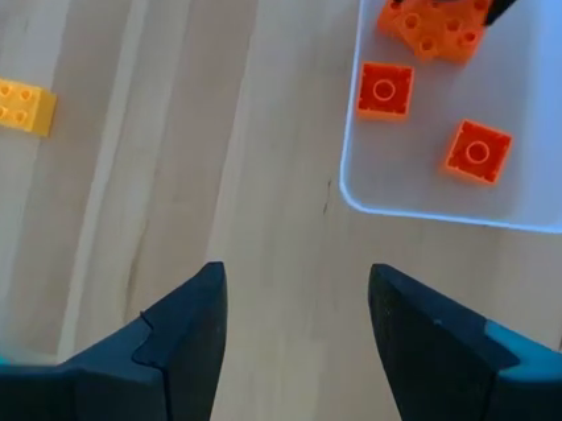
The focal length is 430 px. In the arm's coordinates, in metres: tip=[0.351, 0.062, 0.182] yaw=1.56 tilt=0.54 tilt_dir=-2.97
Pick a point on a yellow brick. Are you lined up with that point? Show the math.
Yellow brick: at (1, 103)
Where the gripper would land: (305, 291)
Offset right in the image ≈ -0.211 m
Offset up in the image ≈ 0.132 m
Image right, in the arm's axes = (cos(yaw), sin(yaw)) = (cos(1.56), sin(1.56)) = (0.011, 1.000)
Image up, in the arm's axes = (-sin(yaw), cos(yaw)) = (-1.000, 0.011)
Move = offset right * image right + offset up * image up = -0.211 * (0.011, 1.000) + 0.132 * (-1.000, 0.011) = (-0.134, -0.210) m
New position = tip + move = (0.351, 0.062) + (-0.134, -0.210) = (0.217, -0.148) m
Length of the move = sqrt((-0.134)^2 + (-0.210)^2) = 0.249 m
Lined up (within 0.02 m)? 0.249 >= 0.02, so no
